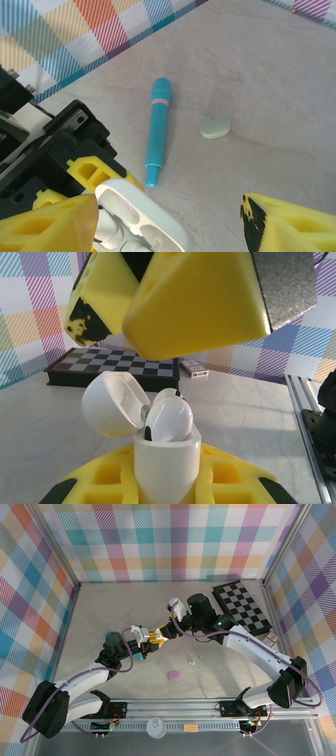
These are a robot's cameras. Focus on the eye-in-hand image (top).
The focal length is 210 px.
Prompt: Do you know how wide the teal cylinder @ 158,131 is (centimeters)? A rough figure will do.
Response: 3 centimeters wide.

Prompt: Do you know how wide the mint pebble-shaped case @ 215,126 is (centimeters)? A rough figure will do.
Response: 4 centimeters wide.

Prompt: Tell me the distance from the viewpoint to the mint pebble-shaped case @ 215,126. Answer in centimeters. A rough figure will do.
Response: Estimated at 38 centimeters.

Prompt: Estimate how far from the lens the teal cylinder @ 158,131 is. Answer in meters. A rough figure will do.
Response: Close to 0.40 meters.

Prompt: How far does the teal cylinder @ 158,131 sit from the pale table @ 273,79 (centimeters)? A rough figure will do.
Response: 27 centimeters

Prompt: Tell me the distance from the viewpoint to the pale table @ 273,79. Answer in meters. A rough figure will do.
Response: The pale table @ 273,79 sits about 0.43 meters away.

